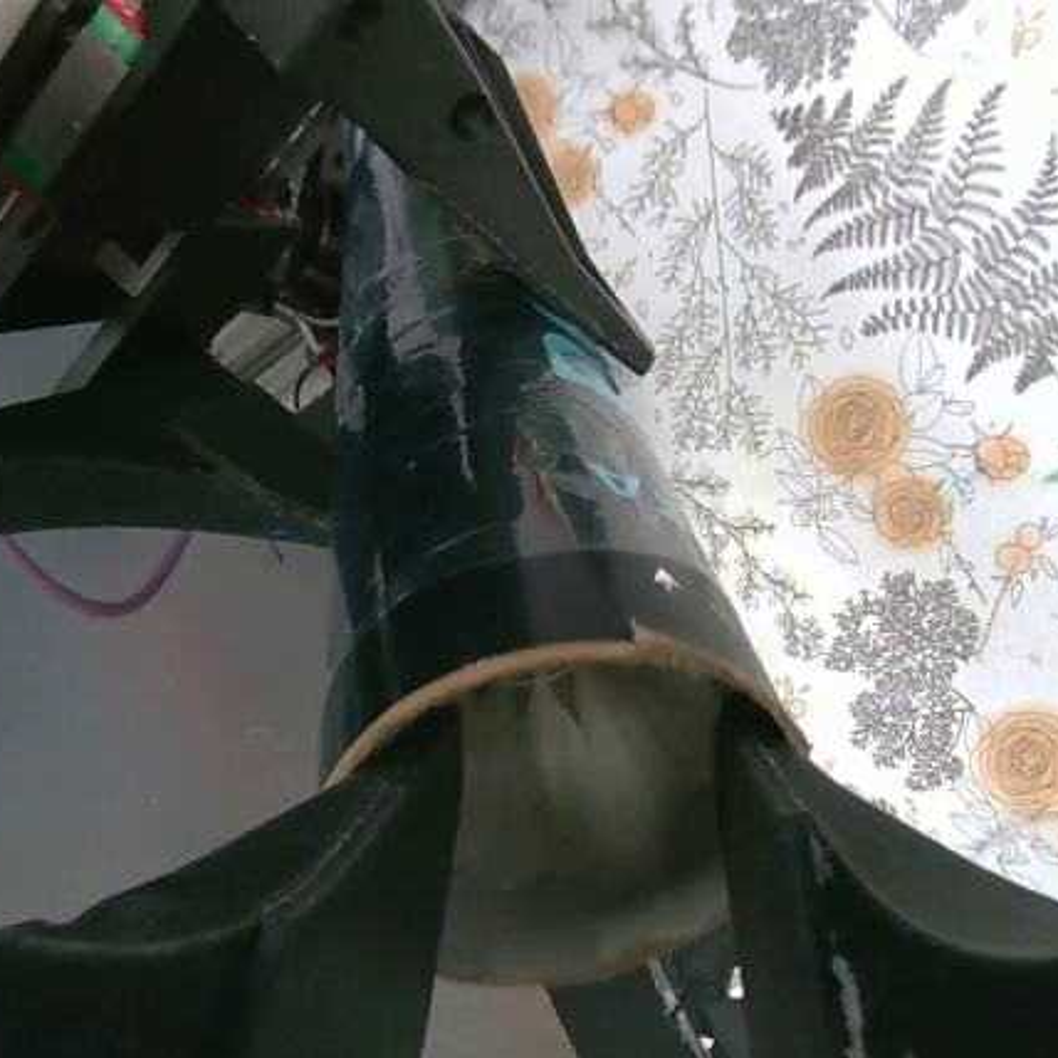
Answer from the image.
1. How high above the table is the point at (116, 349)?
Roughly 10.2 inches
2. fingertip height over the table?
Roughly 10.4 inches
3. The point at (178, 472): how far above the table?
Roughly 10.1 inches
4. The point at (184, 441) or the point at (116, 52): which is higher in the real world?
The point at (116, 52)
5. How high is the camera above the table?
Roughly 15.8 inches
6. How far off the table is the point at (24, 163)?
Roughly 12.0 inches
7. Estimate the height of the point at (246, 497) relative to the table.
Roughly 9.5 inches
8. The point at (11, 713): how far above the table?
Roughly 0.0 inches
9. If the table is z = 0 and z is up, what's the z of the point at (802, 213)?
Roughly 0.0 inches
